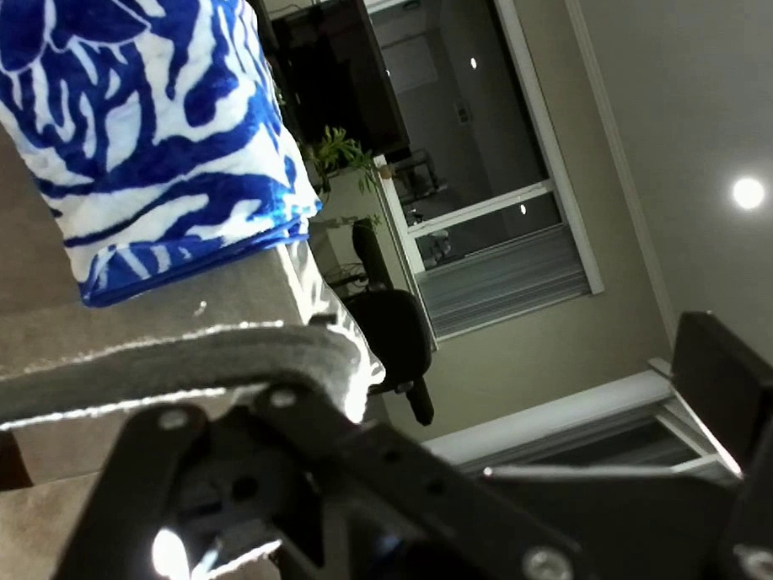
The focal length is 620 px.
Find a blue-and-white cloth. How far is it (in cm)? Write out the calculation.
Pixel: (114, 58)
Opposite edges: (17, 146), (264, 60)
Size in the image = √((264 - 17)² + (146 - 60)²) = 262 px
Real size ≈ 44.0 cm
Distance from the camera = focal length × real size / size in the image = 620 × 44.0 / 262 = 104.1 cm
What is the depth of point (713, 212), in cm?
294.8
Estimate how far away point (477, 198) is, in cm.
404.5
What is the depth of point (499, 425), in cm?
379.1
